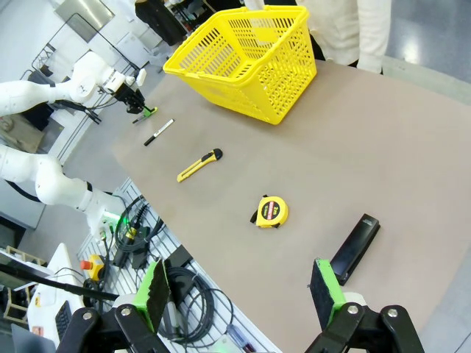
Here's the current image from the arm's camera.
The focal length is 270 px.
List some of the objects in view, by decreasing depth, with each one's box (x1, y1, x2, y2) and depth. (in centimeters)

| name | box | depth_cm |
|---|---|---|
| yellow utility knife | [177, 149, 223, 182] | 67.0 |
| yellow tape measure | [251, 195, 288, 228] | 49.8 |
| yellow plastic basket | [163, 6, 316, 124] | 45.2 |

